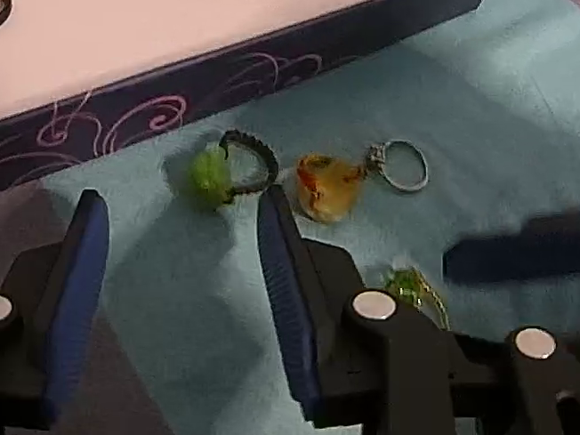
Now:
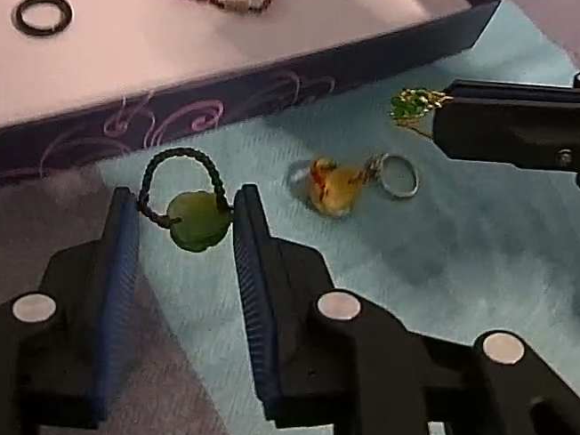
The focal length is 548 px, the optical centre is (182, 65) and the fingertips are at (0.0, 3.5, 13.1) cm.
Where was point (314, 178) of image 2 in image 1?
[302, 178]
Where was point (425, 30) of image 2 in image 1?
out of view
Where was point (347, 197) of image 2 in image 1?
[344, 197]
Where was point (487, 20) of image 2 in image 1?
out of view
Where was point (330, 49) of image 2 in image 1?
[312, 21]
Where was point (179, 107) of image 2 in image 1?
[133, 105]
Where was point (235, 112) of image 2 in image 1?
[202, 105]
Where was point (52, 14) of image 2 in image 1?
out of view
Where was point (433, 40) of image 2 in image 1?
[433, 1]
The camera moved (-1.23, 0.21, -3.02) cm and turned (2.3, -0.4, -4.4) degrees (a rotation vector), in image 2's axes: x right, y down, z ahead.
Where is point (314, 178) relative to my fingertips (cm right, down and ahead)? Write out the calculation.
Match in image 1: (302, 178)
Lens distortion: small
Without the rotation = (302, 178) rotated by (-2.3, 0.4, 4.4) degrees = (297, 210)
Parallax in y = 210 - 178 = 32 px
Pixels from centre = 210 - 65 = 145 px
Depth = (focal length * move down - pixels from centre * move ahead) / parallax = (548 * 0.21 - 145 * (-3.02)) / 32 = (115.08 - (-437.9)) / 32 = 552.98 / 32 = 17.3 cm
Right of the camera ~ 4.3 cm
Down from the camera ~ 3.7 cm
From the fingertips = (right, down, depth) - fingertips = (4.3, 3.7, 17.3) - (0.0, 3.5, 13.1) = (4.3, 0.2, 4.2) cm
Would closing now pinch that exact spot? no
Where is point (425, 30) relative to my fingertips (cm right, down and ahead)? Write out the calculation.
Match in image 1: out of view, so can't triangulate
Estimated depth ~ 20.2 cm
Right of the camera ~ 9.7 cm
Down from the camera ~ -1.4 cm
From the fingertips = (right, down, depth) - fingertips = (9.7, -1.4, 20.2) - (0.0, 3.5, 13.1) = (9.7, -4.9, 7.1) cm
Would closing now pinch that exact spot? no
